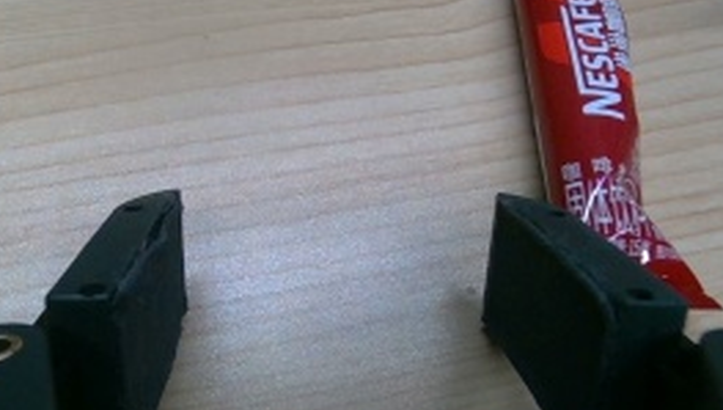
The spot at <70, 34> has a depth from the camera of 13.2 centimetres.
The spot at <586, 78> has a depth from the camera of 12.5 centimetres.
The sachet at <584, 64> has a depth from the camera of 12.7 centimetres.
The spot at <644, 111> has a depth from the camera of 14.4 centimetres.
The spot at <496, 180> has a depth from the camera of 12.8 centimetres.
